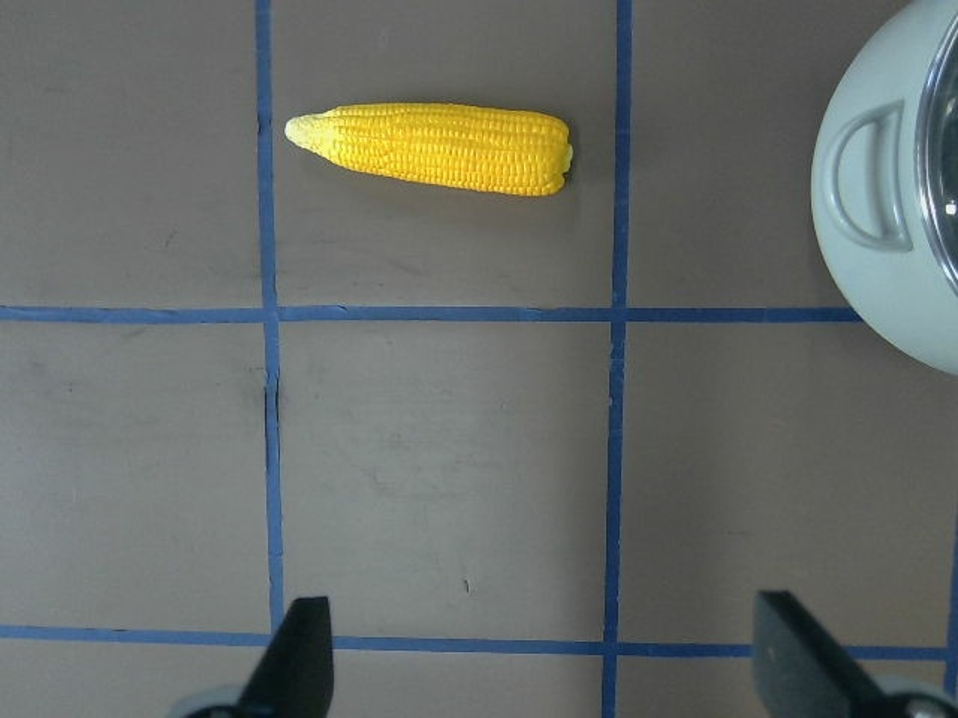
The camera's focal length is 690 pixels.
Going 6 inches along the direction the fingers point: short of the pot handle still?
Yes
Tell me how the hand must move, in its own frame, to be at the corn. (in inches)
left 1; up 6; forward 11
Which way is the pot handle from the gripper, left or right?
right
